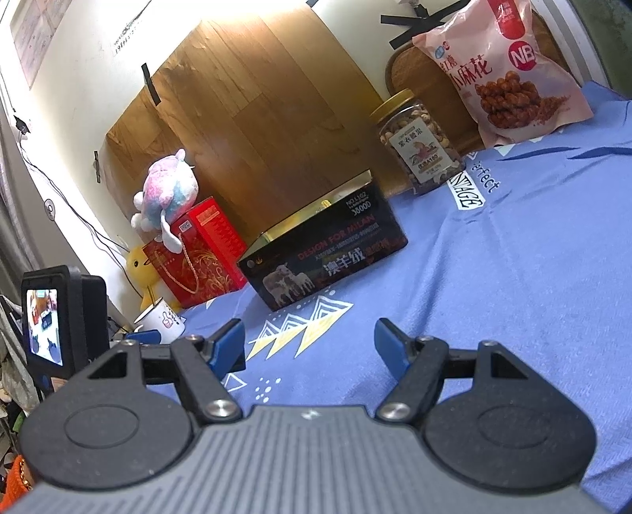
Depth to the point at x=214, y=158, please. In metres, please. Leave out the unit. 0.614
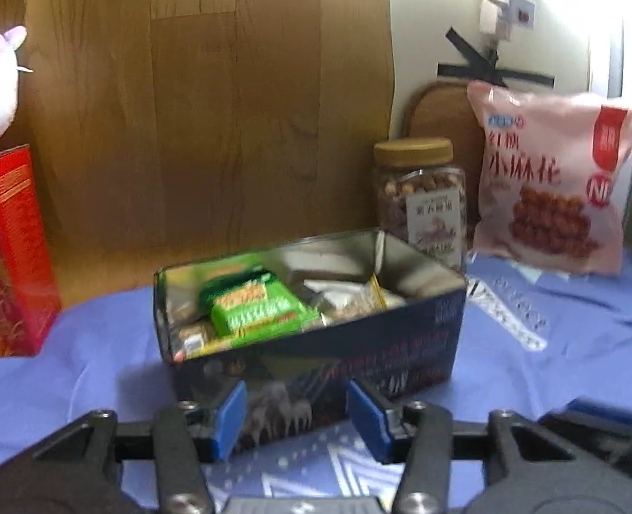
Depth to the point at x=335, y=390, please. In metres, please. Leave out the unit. 0.236
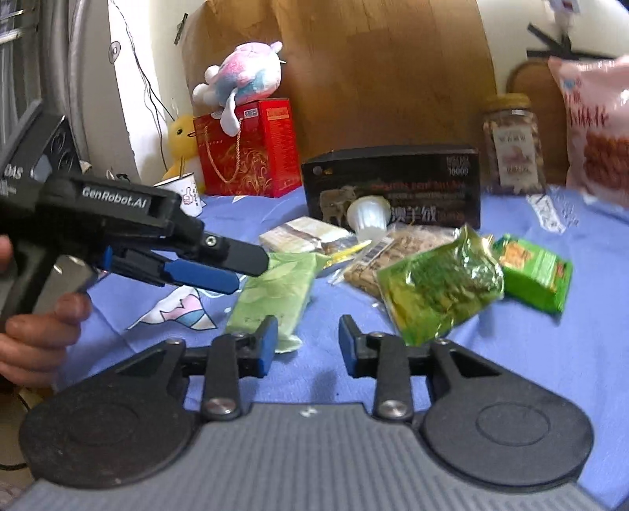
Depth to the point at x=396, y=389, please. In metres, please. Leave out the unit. 0.062
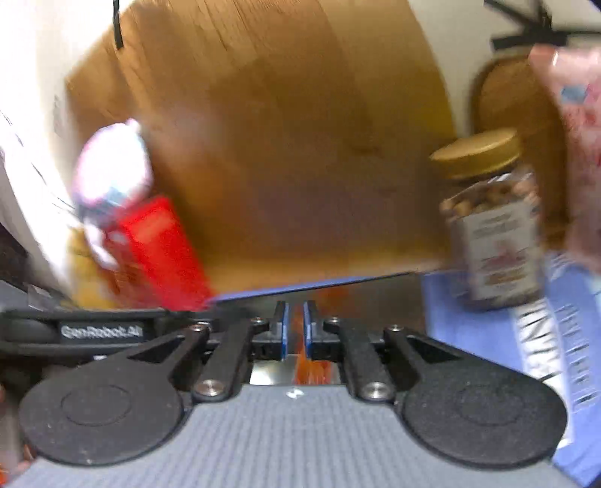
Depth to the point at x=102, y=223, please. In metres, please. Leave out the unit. 0.348
